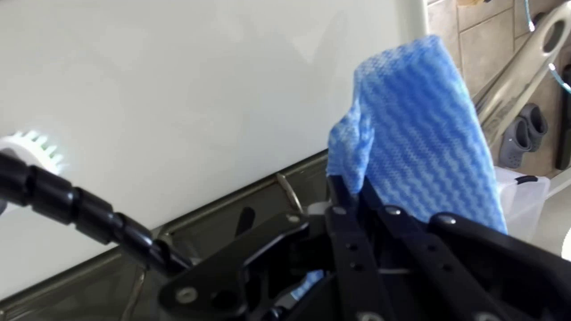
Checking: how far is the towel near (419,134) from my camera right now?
15.0 cm

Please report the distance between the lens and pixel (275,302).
11.1 cm

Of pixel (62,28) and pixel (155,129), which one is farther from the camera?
pixel (155,129)

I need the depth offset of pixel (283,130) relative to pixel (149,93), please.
4.1 cm

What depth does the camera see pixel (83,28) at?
19.1 cm

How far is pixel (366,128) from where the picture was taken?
14.6 cm

